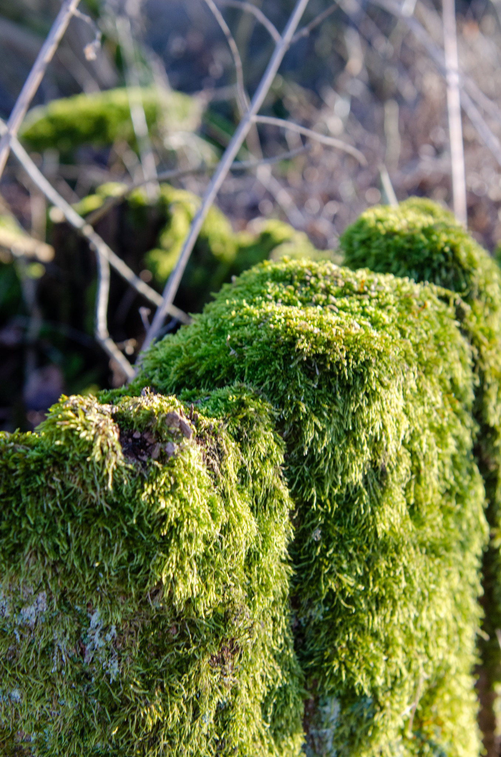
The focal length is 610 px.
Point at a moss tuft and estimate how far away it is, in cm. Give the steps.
Pixel: (103, 119)
Edges: (20, 131), (198, 105)
Size in the image = √((198 − 20)² + (131 − 105)²) = 180 px
Physical size ≈ 25.0 cm
Depth = focal length × physical size / size in the image = 610 × 25.0 / 180 = 84.7 cm
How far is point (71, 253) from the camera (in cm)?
63.3
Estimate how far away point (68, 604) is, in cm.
26.1
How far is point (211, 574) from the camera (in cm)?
27.1
